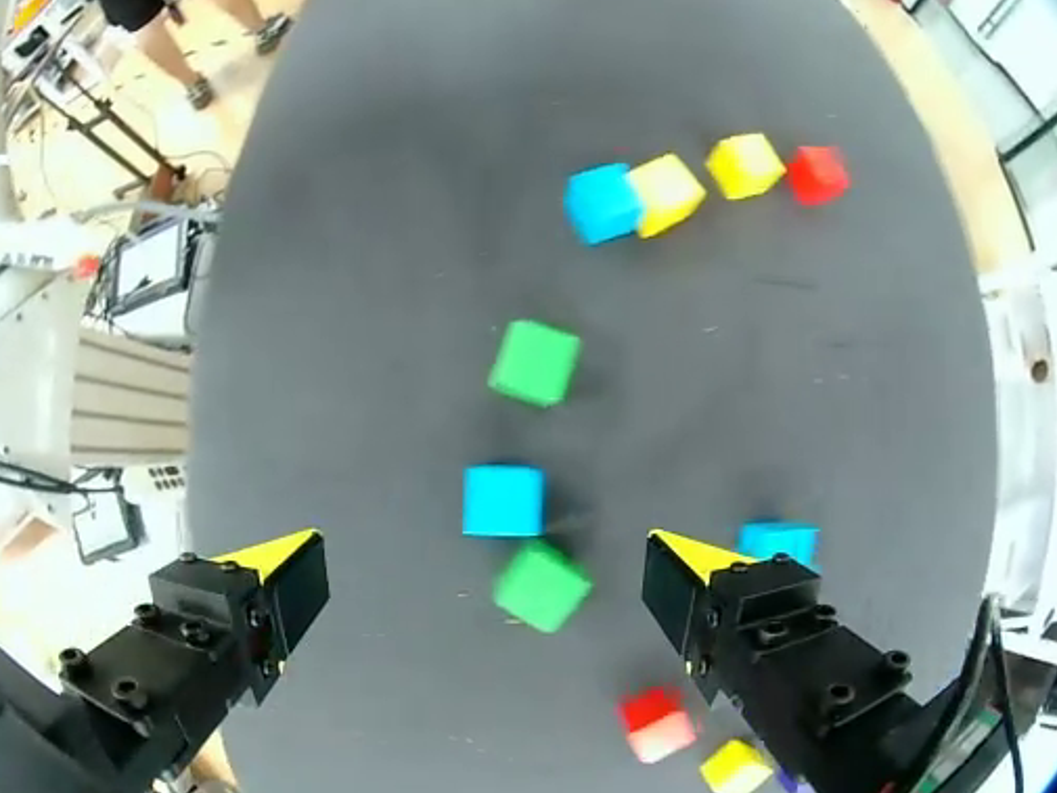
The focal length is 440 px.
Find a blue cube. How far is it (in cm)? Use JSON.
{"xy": [503, 499], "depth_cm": 18.2}
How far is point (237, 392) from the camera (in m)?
0.225
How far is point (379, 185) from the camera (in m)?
0.239
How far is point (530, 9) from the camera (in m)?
0.258
